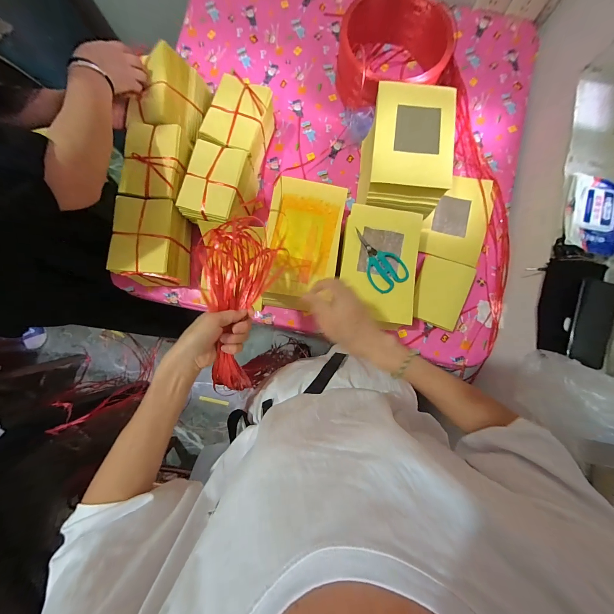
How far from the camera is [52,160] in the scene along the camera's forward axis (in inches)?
15.06

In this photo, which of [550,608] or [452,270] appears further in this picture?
[452,270]

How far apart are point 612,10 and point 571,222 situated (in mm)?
460

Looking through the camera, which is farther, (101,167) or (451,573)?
(101,167)

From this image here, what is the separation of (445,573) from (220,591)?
13.9 cm

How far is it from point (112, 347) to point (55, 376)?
26.3 centimetres

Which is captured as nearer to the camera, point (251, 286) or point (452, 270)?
point (251, 286)

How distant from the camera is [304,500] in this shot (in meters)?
0.199

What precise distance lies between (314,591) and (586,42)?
108.1 cm

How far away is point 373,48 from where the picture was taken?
0.758 m

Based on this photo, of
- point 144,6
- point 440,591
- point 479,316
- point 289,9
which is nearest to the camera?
point 440,591

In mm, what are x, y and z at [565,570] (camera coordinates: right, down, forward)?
(162, 165, 167)

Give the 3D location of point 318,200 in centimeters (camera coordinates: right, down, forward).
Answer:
(2.6, -23.1, 57.9)

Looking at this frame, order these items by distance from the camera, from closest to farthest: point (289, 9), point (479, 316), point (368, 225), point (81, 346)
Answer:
point (368, 225)
point (479, 316)
point (289, 9)
point (81, 346)

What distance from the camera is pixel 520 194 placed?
0.681m

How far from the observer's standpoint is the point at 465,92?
733 millimetres

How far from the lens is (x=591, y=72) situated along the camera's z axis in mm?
596

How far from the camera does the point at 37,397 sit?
47.47 inches

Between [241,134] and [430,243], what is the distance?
0.522m

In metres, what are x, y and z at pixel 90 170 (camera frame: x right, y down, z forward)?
(-0.351, -0.222, 0.432)

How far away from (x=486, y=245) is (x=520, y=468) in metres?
0.576

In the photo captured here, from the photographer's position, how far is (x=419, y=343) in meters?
0.666

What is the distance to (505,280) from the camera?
2.173 feet
